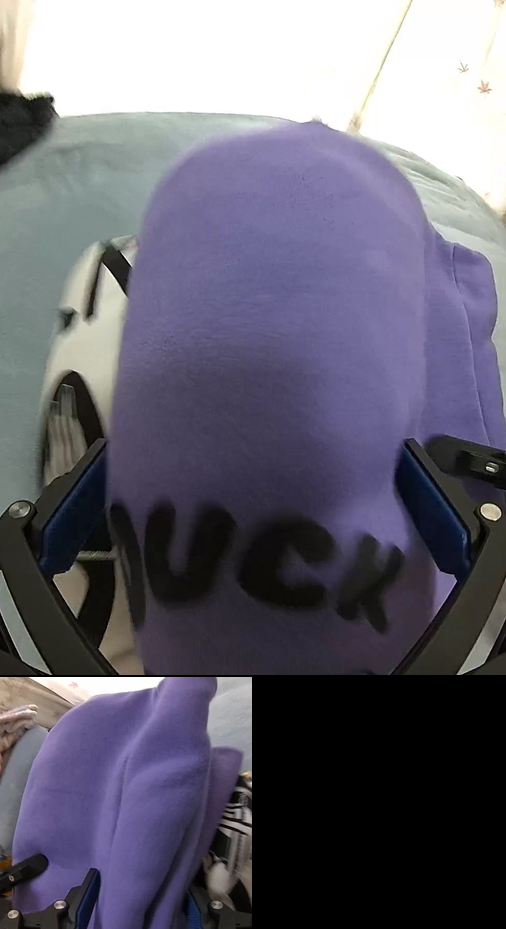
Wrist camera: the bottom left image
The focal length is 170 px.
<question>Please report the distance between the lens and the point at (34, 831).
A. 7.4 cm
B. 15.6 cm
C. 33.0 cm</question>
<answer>B.</answer>
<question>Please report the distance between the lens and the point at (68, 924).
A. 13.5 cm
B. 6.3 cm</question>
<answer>B.</answer>
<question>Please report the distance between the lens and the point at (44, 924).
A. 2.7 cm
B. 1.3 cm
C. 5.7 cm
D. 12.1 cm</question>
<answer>C.</answer>
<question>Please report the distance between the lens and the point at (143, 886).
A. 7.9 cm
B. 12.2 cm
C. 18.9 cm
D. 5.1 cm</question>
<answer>A.</answer>
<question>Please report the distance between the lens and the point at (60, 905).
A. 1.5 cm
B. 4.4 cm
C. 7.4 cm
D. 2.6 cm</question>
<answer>C.</answer>
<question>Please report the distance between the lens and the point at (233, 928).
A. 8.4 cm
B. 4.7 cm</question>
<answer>B.</answer>
